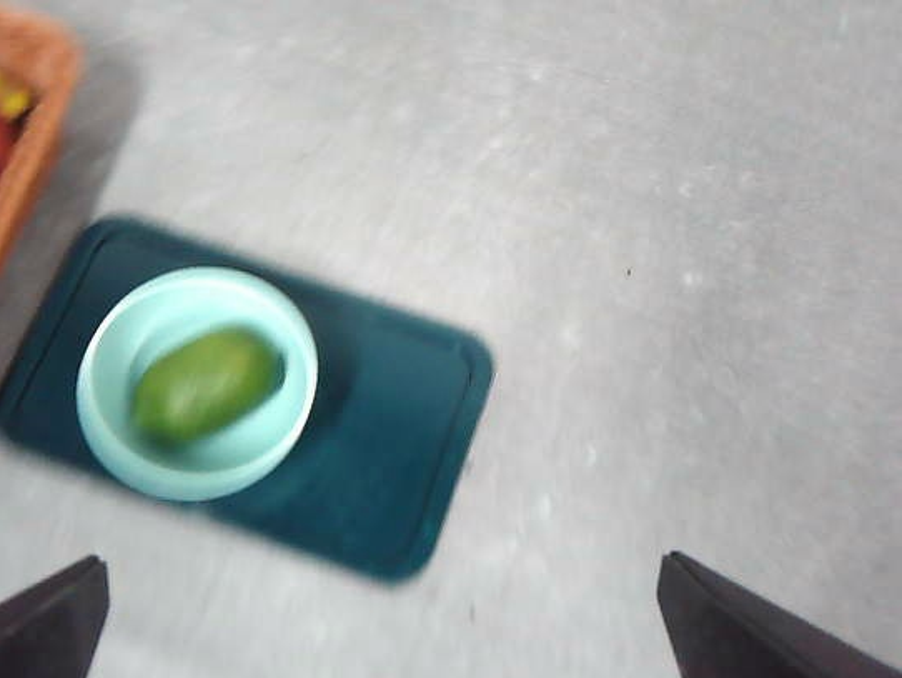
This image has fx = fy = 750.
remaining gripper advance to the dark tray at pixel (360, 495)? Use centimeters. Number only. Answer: 28.5
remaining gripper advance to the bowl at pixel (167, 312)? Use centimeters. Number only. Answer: 29.5
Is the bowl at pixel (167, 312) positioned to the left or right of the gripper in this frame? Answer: left
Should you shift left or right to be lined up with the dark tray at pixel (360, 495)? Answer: left
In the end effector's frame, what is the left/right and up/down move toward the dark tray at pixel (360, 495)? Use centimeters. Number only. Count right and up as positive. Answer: (-1.4, -14.1)
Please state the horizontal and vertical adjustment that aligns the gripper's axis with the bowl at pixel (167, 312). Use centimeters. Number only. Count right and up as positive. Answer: (-11.8, -3.3)
